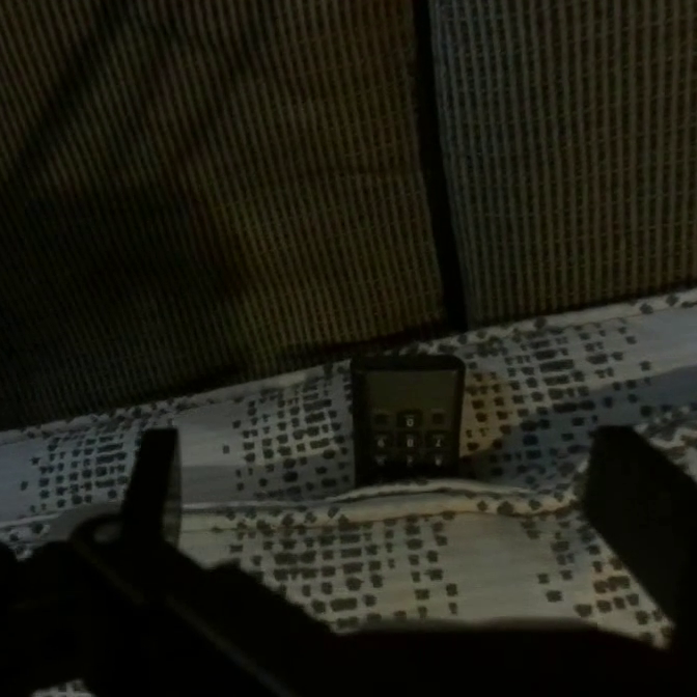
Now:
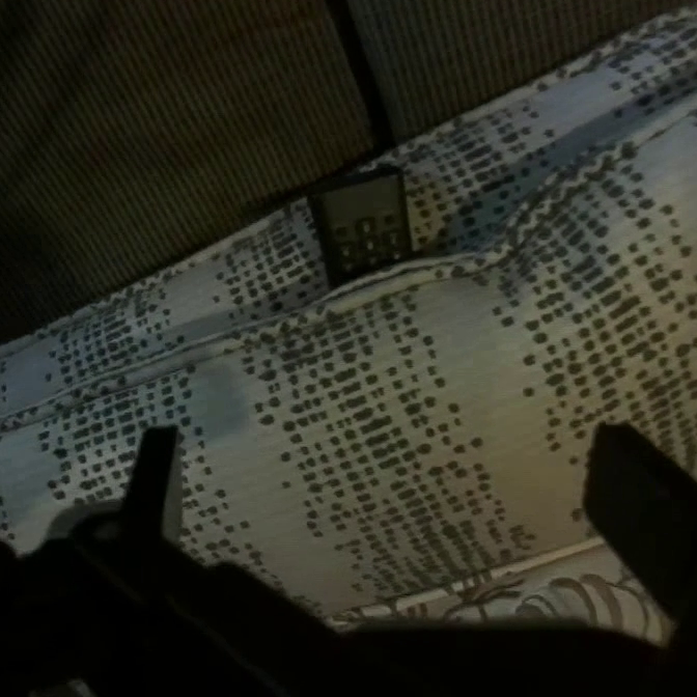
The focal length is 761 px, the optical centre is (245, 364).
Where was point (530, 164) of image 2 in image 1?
[616, 395]
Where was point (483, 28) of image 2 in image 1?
[591, 228]
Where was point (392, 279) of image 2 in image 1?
[425, 496]
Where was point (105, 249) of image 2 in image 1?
[123, 357]
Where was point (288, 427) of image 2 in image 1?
hidden
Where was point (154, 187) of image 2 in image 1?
[190, 306]
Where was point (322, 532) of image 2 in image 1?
out of view
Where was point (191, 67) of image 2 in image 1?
[259, 194]
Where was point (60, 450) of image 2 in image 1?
hidden
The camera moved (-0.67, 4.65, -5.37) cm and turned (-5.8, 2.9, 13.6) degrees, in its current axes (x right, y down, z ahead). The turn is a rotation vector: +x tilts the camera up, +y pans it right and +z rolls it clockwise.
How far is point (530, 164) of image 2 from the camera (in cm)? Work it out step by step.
Same point in image 1: (616, 395)
Lens distortion: small
Without the rotation = (616, 395) rotated by (5.8, -2.9, -13.6) degrees = (560, 236)
Shift in y = 236 - 164 = 72 px
Pixels from centre = 236 - 364 = -128 px
Depth = (focal length * move down - pixels from centre * move ahead) / shift = (761 * 4.65 - (-128) * (-5.37)) / 72 = (3538.65 - 687.36) / 72 = 2851.29 / 72 = 39.6 cm
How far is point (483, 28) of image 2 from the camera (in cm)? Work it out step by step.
Same point in image 1: (591, 228)
Lens distortion: small
Without the rotation = (591, 228) rotated by (5.8, -2.9, -13.6) degrees = (504, 77)
Shift in y = 77 - 28 = 49 px
Pixels from centre = 77 - 364 = -287 px
Depth = (focal length * move down - pixels from centre * move ahead) / shift = (761 * 4.65 - (-287) * (-5.37)) / 49 = (3538.65 - 1541.19) / 49 = 1997.46 / 49 = 40.8 cm
